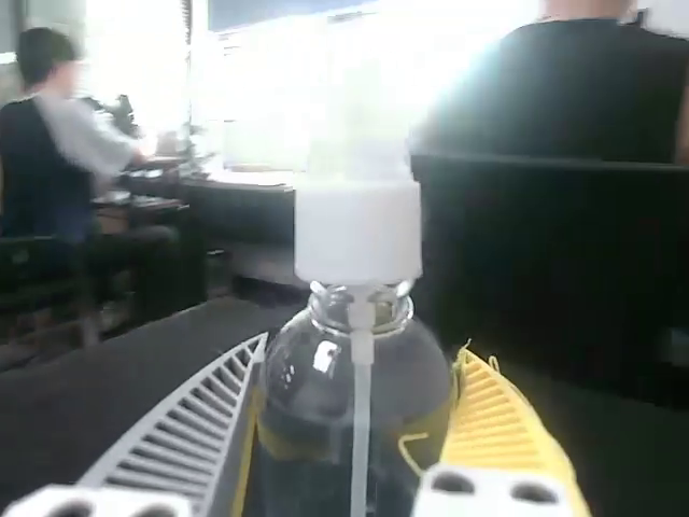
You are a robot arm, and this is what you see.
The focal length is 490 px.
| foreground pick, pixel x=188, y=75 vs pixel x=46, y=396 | Pixel x=46, y=396 |
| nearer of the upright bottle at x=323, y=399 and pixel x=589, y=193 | The upright bottle at x=323, y=399 |
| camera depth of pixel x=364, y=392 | 10 cm |
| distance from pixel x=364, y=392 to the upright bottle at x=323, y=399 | 1 cm |
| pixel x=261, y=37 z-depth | 259 cm |
